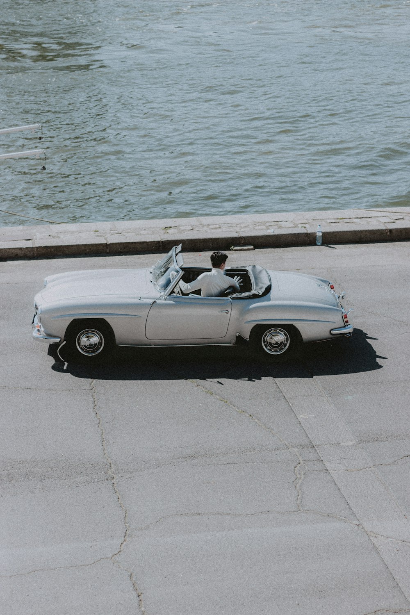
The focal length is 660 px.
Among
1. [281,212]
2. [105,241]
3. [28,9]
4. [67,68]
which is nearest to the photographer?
[105,241]

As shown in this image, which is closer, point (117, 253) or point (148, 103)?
point (117, 253)

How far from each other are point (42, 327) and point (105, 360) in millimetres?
854

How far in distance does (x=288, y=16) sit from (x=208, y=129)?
24960 mm

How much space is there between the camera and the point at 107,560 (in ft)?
16.8

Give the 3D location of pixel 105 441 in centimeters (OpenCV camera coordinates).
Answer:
(-98, 134, 661)

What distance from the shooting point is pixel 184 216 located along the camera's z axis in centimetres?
1814

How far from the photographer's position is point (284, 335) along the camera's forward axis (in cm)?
809

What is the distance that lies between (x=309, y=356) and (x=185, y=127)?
1872cm

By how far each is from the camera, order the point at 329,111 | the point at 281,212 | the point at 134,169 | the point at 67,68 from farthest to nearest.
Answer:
the point at 67,68, the point at 329,111, the point at 134,169, the point at 281,212

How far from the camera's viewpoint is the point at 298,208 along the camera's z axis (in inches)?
727

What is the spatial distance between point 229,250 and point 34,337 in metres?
5.28

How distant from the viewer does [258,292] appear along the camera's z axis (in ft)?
26.6

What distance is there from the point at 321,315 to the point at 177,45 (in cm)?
3402

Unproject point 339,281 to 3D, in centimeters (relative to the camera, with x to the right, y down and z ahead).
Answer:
(218, -42, 1075)

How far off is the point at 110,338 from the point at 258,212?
36.0 feet

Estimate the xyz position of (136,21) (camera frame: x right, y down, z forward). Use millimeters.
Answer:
(-4597, -19285, 44719)

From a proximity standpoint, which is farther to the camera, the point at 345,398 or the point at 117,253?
the point at 117,253

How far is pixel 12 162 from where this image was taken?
2264 cm

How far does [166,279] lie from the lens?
322 inches

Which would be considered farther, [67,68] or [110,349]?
[67,68]

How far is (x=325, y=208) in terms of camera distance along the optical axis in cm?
1852

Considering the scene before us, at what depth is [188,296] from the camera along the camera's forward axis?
800cm
